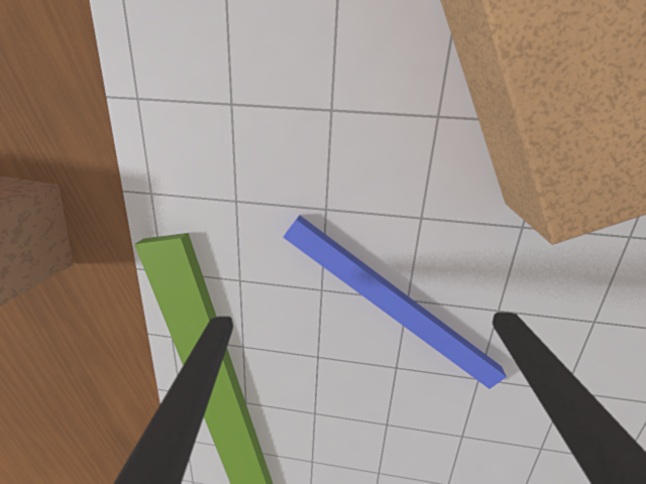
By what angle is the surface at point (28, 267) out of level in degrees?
90 degrees
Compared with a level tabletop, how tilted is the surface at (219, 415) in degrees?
0 degrees
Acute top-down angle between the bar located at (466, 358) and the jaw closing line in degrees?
38 degrees
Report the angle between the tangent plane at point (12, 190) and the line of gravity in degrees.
0 degrees
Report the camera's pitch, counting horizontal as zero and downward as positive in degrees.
66 degrees
